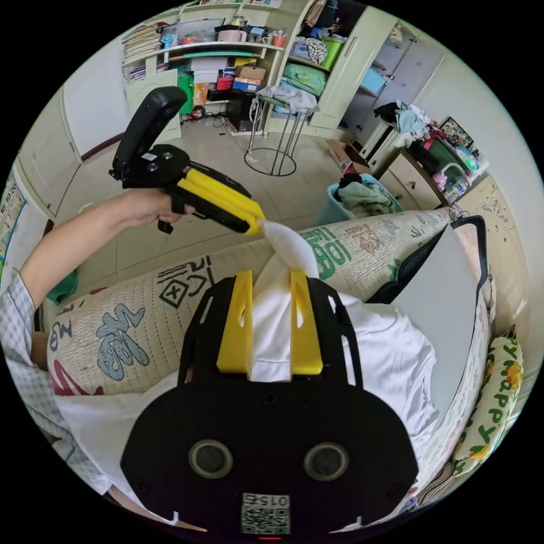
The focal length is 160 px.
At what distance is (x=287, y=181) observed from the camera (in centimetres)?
102.4

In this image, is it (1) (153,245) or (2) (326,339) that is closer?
(2) (326,339)

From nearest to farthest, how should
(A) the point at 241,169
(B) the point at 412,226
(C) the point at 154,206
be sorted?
1. (C) the point at 154,206
2. (B) the point at 412,226
3. (A) the point at 241,169

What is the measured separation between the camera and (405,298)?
0.24 meters

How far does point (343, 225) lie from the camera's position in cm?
30.9

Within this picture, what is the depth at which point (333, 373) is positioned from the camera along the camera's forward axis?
2.20 inches

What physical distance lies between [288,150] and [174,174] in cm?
152.8

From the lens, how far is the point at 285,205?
93.1 cm

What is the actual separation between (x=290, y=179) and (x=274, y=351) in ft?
3.91

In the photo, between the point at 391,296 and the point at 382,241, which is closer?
the point at 391,296

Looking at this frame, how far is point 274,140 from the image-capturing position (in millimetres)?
1241

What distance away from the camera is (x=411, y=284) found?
25.6 cm

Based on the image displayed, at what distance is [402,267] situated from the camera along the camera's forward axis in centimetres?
27.5

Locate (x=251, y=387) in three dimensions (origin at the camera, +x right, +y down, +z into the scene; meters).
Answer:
(-0.008, 0.039, 0.047)

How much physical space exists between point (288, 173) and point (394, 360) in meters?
1.27

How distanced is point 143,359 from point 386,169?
188.7 centimetres

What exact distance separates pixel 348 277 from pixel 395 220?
0.32 meters

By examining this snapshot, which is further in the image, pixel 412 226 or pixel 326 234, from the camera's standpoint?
pixel 412 226

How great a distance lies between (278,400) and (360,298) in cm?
22.8

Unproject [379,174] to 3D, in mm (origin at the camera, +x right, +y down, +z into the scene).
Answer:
(1032, -984, 1164)

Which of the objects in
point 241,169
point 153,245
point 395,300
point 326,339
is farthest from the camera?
point 241,169

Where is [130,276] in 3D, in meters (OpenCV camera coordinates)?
(-0.702, 0.000, 0.593)

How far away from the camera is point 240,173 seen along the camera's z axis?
963 millimetres
